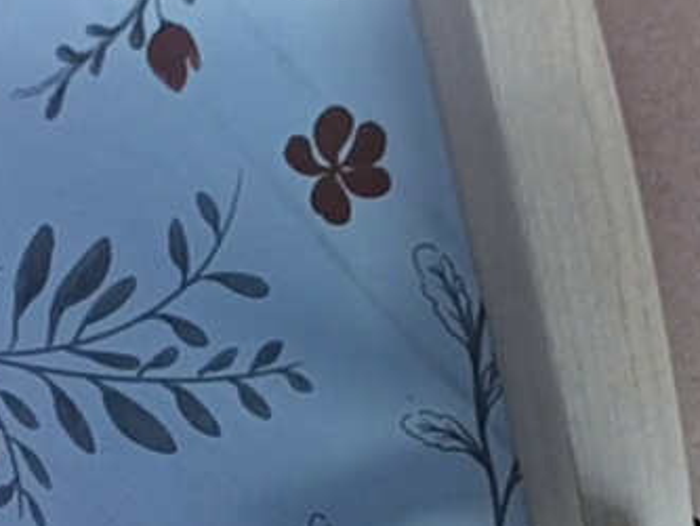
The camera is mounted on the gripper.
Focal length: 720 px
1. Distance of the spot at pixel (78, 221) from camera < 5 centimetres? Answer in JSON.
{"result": false}
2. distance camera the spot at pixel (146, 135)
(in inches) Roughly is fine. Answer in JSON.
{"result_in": 4}
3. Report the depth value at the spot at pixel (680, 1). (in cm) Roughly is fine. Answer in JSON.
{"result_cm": 10}
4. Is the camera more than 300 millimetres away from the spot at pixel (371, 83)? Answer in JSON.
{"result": false}
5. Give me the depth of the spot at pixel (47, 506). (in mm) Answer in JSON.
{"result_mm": 105}
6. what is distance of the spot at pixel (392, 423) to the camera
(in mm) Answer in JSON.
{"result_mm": 113}
